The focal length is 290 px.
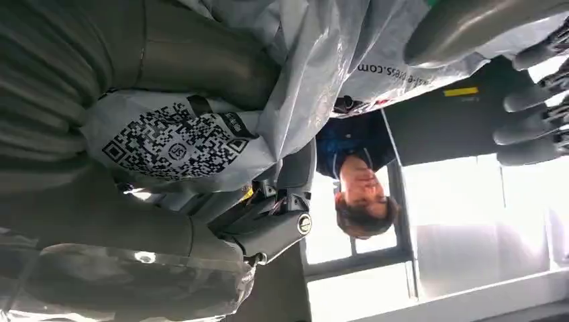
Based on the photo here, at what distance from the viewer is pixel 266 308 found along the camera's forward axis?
17.29 inches

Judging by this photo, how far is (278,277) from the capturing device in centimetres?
44.2
